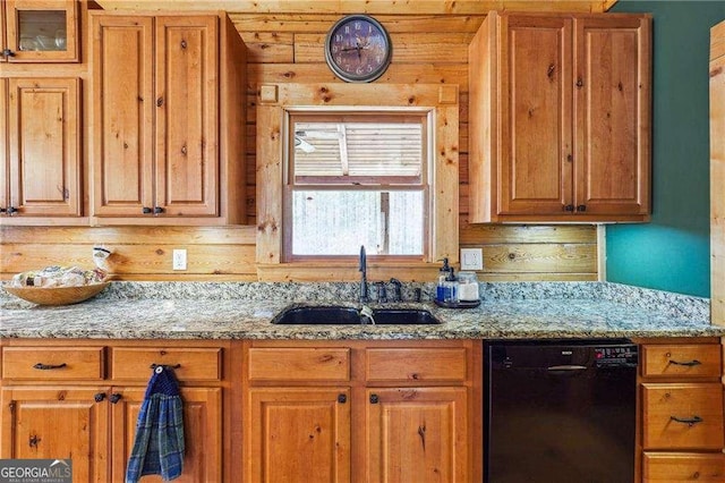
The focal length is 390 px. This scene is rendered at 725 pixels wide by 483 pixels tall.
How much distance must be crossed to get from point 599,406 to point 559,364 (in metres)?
0.23

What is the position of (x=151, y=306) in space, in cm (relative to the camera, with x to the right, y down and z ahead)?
(-108, 33, 201)

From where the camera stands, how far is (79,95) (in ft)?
6.32

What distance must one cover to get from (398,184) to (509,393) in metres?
1.24

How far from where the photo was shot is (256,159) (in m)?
2.21

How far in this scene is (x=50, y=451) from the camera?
157cm

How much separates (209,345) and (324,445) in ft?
1.99

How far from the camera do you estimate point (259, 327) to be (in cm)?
161

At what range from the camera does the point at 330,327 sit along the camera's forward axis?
1.60 m

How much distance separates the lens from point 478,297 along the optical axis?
201 cm

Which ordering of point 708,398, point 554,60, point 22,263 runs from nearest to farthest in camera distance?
point 708,398 < point 554,60 < point 22,263

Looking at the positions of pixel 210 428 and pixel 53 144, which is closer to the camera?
pixel 210 428

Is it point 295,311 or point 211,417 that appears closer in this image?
point 211,417

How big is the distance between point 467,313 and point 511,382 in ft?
1.32

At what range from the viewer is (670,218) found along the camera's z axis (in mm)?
1801

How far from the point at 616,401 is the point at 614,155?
1108 mm

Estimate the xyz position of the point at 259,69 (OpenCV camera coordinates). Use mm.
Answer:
(-576, -963, 2215)

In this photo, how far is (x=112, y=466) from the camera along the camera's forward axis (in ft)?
5.17

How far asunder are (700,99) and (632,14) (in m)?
0.56

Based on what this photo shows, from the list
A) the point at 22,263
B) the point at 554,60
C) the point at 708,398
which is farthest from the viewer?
the point at 22,263

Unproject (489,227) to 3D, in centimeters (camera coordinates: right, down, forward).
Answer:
(73, -8, 227)

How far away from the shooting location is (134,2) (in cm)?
223
